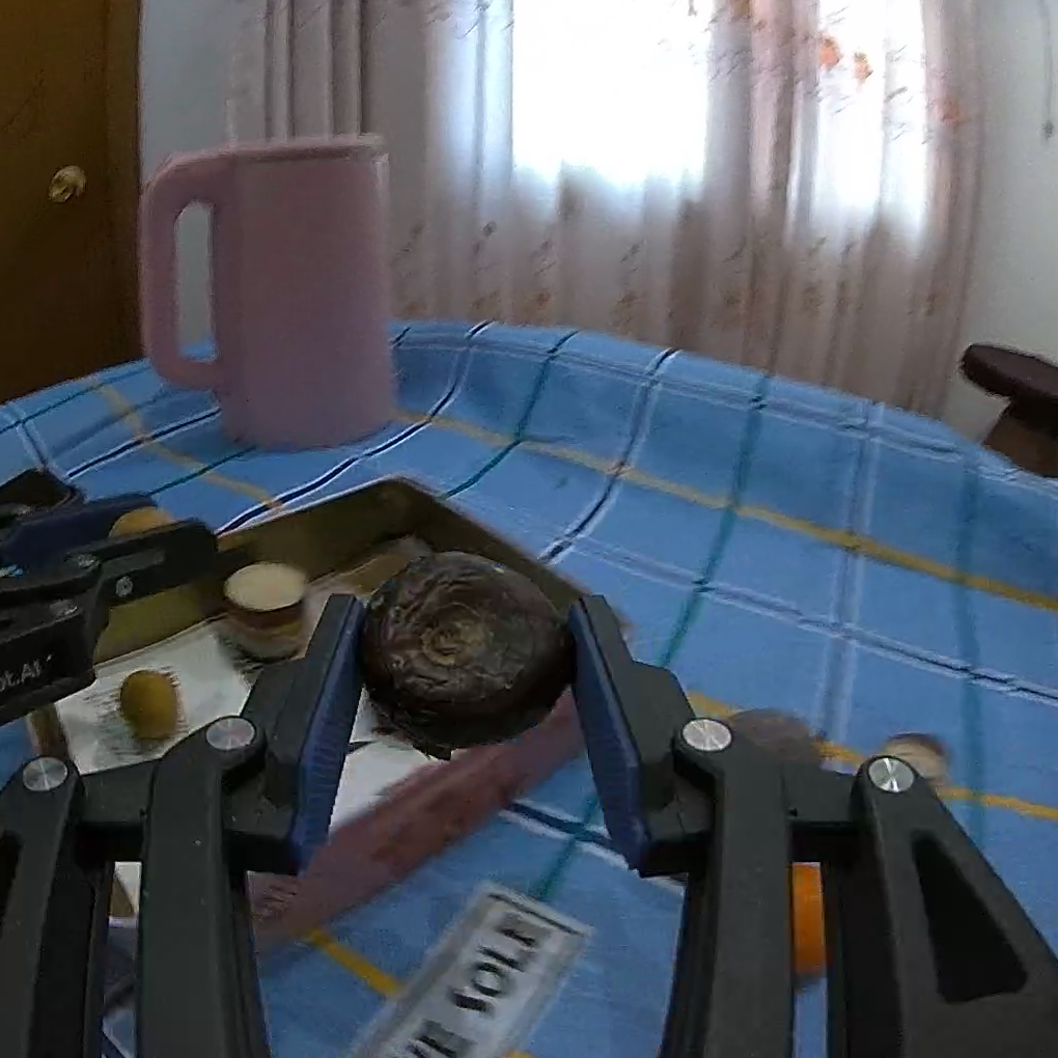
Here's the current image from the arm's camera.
**Question:** Tell me the width of the dark wrinkled fruit at 468,652 in the real world.
**Answer:** 36 millimetres

**Question:** Work out whether the pink jug or the dark wrinkled fruit at 468,652 is the more distant one.
**Answer:** the pink jug

